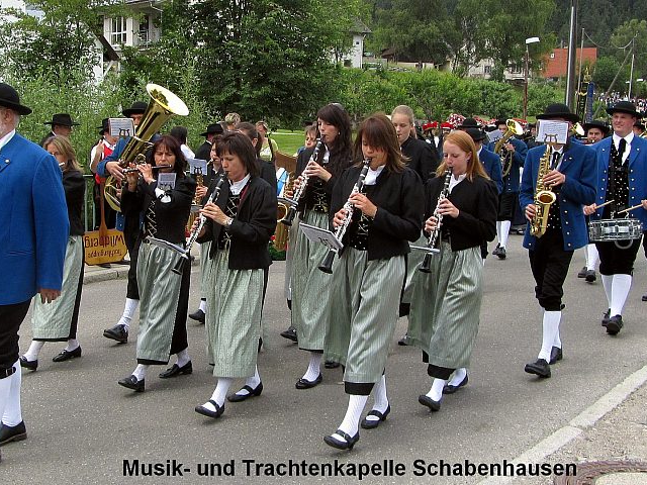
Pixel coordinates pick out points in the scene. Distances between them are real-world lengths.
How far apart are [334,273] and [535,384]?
6.90 feet

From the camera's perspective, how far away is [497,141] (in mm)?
14354

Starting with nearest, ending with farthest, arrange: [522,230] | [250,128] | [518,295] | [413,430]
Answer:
1. [413,430]
2. [250,128]
3. [518,295]
4. [522,230]

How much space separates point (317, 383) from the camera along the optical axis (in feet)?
21.6

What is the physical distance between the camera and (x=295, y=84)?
24.1 metres

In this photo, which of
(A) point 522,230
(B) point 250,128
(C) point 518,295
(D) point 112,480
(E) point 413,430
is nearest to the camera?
(D) point 112,480

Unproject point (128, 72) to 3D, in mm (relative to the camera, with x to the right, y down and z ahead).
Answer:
(-6844, -5991, 29255)

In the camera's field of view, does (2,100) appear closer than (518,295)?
Yes

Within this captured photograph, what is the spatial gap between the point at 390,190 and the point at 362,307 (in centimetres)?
77

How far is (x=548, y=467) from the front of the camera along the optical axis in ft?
15.7

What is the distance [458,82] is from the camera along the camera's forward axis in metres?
52.4

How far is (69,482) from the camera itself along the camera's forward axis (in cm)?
461

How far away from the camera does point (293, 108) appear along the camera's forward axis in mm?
24506

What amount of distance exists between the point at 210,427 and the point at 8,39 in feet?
99.7

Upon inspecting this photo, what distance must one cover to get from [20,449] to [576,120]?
17.3 ft

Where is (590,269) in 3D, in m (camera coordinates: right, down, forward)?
(3.59, 0.36, 11.26)

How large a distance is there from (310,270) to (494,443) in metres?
2.29

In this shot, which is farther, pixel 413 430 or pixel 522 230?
pixel 522 230

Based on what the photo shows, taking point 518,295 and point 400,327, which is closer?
point 400,327

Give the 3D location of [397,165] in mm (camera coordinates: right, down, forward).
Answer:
(478, -497, 5370)

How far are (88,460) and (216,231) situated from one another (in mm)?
1763

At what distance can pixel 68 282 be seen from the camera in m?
6.96

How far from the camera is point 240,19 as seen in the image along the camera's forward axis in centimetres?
2495
